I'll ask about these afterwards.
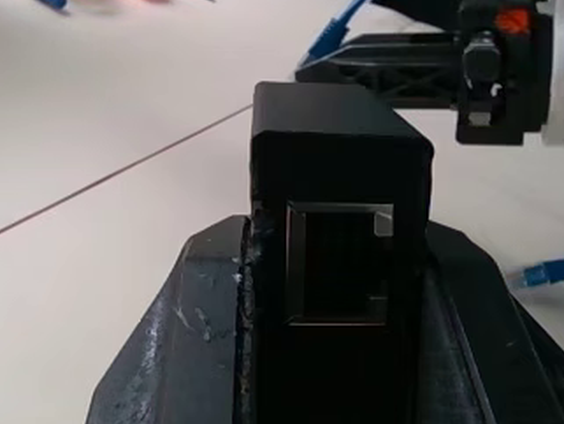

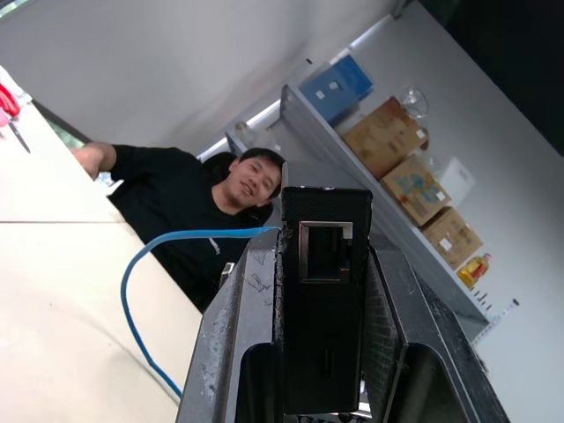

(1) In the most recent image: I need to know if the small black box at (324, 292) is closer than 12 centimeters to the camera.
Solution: yes
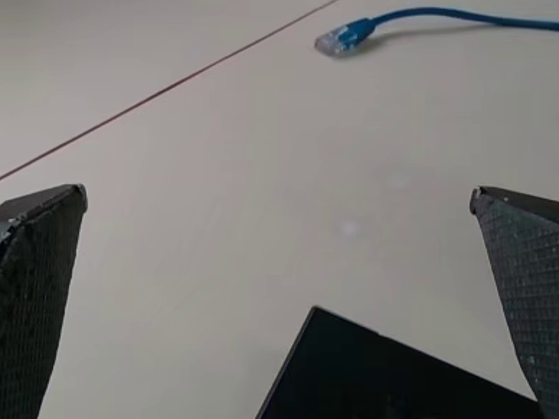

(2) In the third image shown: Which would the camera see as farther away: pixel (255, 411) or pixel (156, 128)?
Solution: Probably pixel (156, 128).
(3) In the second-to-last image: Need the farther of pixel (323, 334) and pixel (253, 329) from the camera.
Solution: The farther one is pixel (323, 334).
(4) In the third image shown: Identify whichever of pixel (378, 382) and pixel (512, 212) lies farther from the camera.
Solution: That would be pixel (378, 382).
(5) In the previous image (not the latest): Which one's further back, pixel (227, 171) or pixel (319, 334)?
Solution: Pixel (227, 171) is further away.
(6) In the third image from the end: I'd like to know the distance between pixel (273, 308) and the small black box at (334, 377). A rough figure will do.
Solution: Estimated: 1 centimeter.
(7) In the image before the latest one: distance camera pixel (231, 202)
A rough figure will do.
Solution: About 102 centimeters from the camera.
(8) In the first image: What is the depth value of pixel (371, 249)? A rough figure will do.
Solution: About 8 centimeters.
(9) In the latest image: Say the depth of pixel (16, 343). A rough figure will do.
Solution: Somewhere near 7 centimeters.
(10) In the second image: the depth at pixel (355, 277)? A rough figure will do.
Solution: Close to 8 centimeters.
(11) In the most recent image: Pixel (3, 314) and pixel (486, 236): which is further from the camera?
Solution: Farther: pixel (486, 236)
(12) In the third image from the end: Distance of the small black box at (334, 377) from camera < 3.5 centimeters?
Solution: no
